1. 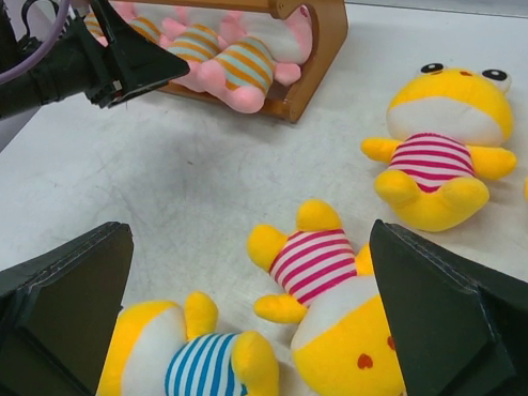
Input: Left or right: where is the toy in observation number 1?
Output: Right.
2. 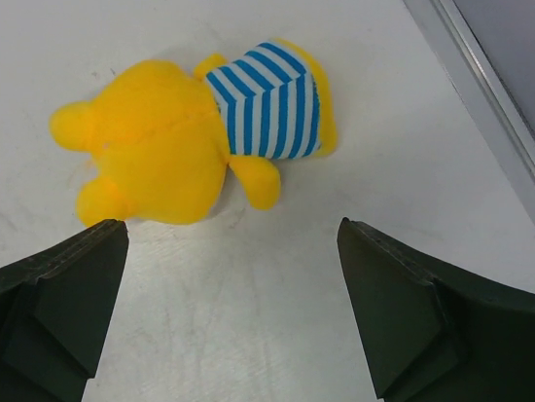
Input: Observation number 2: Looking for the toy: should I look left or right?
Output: Left.
